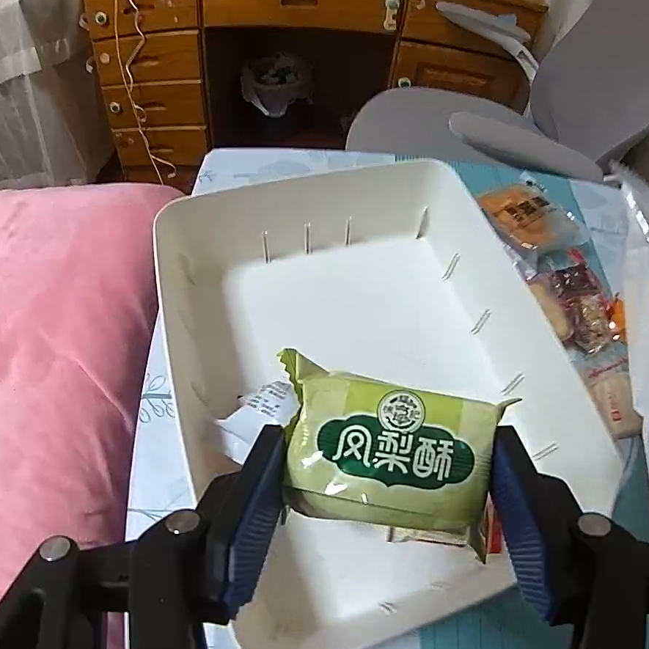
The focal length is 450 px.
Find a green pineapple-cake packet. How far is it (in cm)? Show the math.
Location: (393, 457)
Endpoints: (286, 429), (490, 474)
Span in the image = √((490 − 286)² + (474 − 429)²) = 209 px
Physical span ≈ 5.1 cm
Depth = focal length × physical span / span in the image = 450 × 5.1 / 209 = 11.0 cm
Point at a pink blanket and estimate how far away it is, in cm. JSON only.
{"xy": [19, 340], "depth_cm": 43.6}
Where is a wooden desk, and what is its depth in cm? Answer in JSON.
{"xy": [312, 3], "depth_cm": 85.4}
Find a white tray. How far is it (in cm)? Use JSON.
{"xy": [386, 208], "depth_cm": 39.2}
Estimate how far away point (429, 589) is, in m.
0.266
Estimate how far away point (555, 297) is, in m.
0.390
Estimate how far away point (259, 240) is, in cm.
36.7
